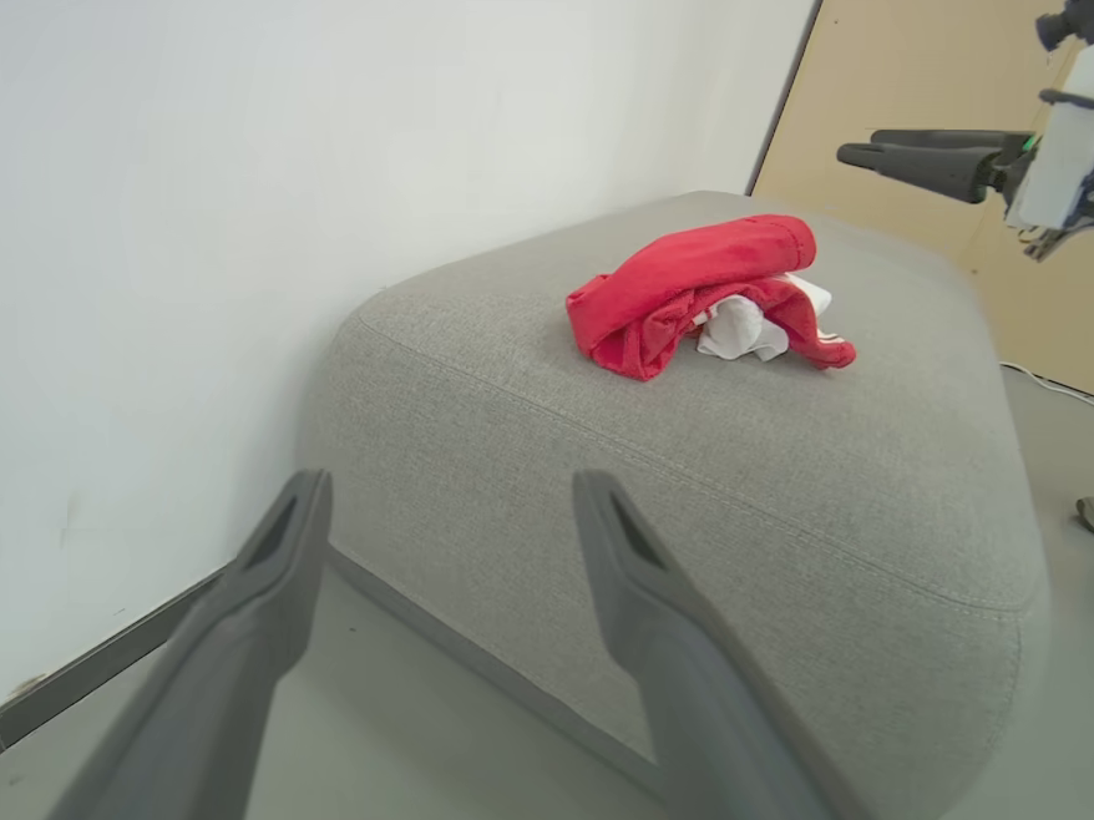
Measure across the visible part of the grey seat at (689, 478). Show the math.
True size ≈ 52.0 cm
Endpoints: (315, 367), (1050, 585)
Size in the image = √((1050 - 315)² + (585 - 367)²) = 767 px
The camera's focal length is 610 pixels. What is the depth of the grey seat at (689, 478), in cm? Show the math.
Distance from the camera = focal length × true size / size in the image = 610 × 52.0 / 767 = 41.4 cm
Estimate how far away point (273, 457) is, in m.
0.604
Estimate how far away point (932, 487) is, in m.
0.359
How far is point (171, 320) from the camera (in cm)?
44.4
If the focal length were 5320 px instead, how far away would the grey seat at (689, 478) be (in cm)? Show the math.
Distance from the camera = focal length × true size / size in the image = 5320 × 52.0 / 767 = 360.7 cm
